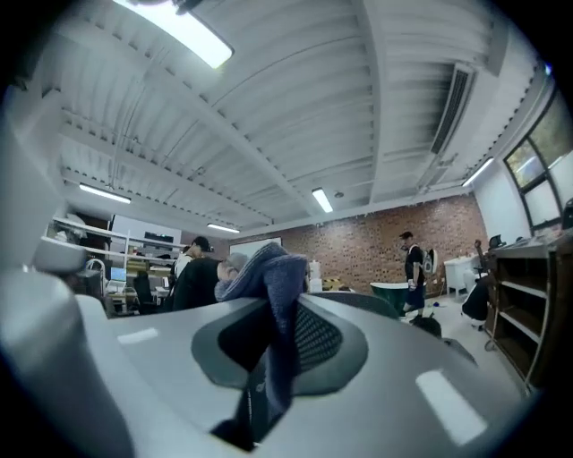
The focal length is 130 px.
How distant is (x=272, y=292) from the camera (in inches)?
3.38

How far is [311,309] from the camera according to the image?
7.4cm

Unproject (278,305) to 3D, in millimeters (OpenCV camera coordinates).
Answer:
(-5, 56, 84)

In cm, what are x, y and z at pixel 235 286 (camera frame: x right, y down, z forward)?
(-3.5, 4.5, 8.7)

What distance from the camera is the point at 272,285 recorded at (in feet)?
0.28

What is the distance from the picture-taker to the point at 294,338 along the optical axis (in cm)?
8.2

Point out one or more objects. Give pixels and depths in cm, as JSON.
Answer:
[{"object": "crumpled blue-grey cloth", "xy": [269, 273], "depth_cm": 8.8}]

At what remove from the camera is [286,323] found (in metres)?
0.08

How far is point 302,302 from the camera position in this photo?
8.3 centimetres

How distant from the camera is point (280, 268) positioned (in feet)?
0.29

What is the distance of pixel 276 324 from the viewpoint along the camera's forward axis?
3.30 inches
